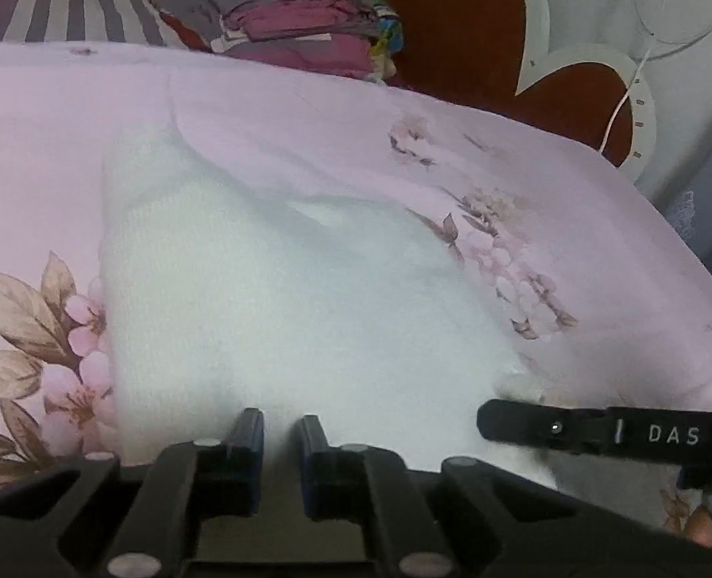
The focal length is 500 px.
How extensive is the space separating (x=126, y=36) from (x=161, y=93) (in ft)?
3.08

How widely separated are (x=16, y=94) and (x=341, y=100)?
29.5 cm

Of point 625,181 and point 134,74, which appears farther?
point 625,181

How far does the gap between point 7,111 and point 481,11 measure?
131.3 cm

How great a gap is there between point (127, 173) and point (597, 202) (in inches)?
24.48

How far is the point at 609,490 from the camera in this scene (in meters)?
0.26

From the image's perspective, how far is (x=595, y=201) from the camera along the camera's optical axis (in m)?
0.64

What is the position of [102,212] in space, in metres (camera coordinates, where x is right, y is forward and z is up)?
(-0.125, 0.221, 0.039)

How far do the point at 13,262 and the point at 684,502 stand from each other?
451 mm

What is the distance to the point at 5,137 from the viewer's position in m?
0.22

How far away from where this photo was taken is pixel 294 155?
1.124 ft

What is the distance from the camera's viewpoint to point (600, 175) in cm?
76.7

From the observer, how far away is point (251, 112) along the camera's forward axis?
0.36m

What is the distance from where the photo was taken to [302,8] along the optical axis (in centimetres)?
115.5

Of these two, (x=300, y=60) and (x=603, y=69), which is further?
(x=300, y=60)

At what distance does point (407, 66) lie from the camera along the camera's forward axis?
1.42 meters

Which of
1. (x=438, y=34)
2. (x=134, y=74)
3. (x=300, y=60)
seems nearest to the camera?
(x=134, y=74)

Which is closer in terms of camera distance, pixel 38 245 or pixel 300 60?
pixel 38 245

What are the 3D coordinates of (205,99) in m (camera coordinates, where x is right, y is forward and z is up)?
(-0.109, 0.342, 0.144)

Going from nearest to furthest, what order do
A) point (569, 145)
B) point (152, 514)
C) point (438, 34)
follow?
1. point (152, 514)
2. point (569, 145)
3. point (438, 34)

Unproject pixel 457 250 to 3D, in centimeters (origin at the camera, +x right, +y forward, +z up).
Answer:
(7.6, 36.4, 2.9)

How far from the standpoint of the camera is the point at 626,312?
446 millimetres

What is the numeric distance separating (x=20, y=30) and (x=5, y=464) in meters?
1.21
